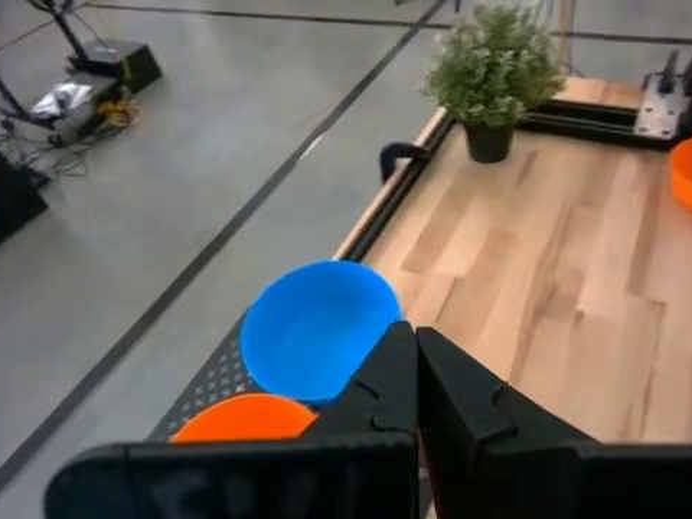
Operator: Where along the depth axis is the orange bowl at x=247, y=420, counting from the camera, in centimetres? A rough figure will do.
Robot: The camera is 31 centimetres from the orange bowl at x=247, y=420.
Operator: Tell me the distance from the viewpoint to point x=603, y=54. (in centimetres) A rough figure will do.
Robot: 253 centimetres or so.
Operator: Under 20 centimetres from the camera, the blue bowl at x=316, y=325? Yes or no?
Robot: no
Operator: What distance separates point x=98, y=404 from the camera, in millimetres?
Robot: About 1601 millimetres from the camera.
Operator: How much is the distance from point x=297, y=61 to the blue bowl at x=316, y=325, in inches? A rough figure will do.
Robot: The distance is about 119 inches.
